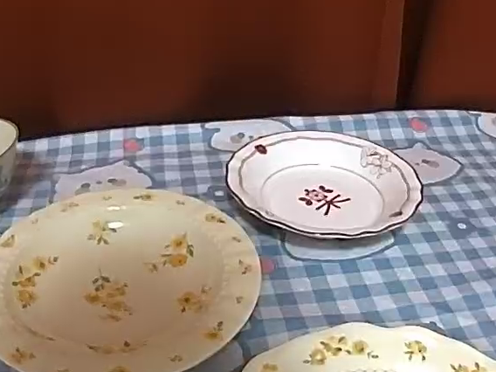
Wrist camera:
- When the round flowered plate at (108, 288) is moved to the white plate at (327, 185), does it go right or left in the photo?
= right
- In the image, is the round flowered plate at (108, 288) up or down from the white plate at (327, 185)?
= down
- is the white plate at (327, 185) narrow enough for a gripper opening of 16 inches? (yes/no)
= yes
